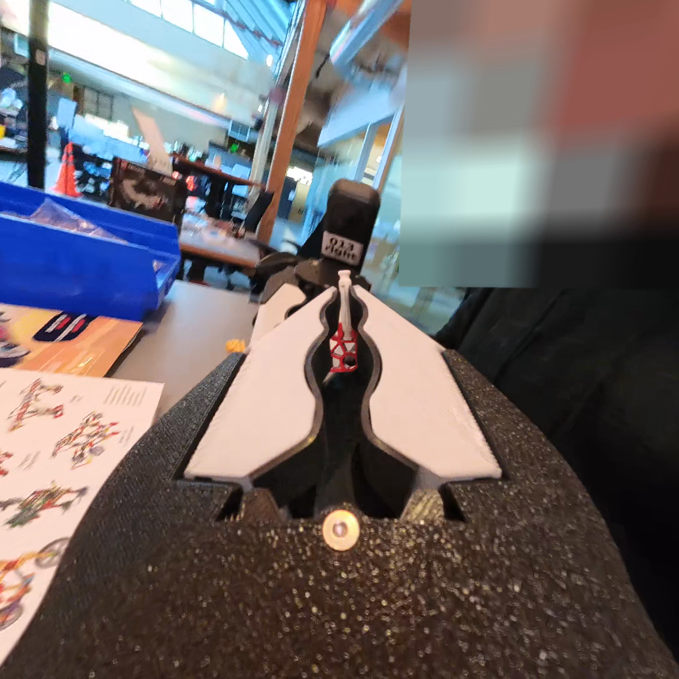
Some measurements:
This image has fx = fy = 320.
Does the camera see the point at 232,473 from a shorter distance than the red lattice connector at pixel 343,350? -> Yes.
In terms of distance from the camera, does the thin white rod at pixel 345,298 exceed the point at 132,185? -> No.
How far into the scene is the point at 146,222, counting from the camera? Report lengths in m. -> About 0.530 m.
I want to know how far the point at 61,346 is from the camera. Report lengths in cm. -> About 31.1 cm.
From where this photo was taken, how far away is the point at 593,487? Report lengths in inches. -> About 9.1 in.
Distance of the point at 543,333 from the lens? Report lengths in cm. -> About 31.6 cm.
